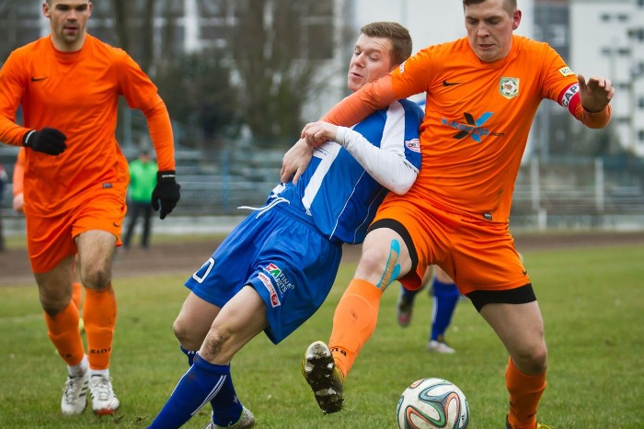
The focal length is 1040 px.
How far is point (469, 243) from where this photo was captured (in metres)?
5.16

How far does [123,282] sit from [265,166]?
19218 millimetres

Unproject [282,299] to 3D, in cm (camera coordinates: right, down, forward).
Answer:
(-18, 40, 490)

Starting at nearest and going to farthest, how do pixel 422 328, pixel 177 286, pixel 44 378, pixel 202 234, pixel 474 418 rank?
pixel 474 418, pixel 44 378, pixel 422 328, pixel 177 286, pixel 202 234

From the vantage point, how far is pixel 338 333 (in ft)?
15.4

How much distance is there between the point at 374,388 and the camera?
780cm

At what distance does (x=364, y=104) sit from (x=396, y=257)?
34.7 inches

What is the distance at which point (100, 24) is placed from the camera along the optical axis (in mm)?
36046

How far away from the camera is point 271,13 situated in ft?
129

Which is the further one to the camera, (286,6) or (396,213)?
(286,6)

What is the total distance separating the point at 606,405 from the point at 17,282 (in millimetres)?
12270

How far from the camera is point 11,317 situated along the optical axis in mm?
12421

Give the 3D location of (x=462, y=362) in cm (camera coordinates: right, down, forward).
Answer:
(122, 129, 911)

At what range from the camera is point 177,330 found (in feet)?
17.5

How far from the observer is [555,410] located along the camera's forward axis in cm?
699

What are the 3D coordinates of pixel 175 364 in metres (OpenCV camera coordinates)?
(-1.25, 1.28, 8.89)

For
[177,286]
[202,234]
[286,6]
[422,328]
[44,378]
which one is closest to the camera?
[44,378]

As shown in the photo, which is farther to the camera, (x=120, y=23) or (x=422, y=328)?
(x=120, y=23)

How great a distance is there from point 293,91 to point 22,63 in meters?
34.1

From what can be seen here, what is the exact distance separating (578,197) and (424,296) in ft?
91.4

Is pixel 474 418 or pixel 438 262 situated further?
pixel 474 418

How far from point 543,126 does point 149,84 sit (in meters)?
58.4

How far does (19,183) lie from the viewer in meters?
8.12
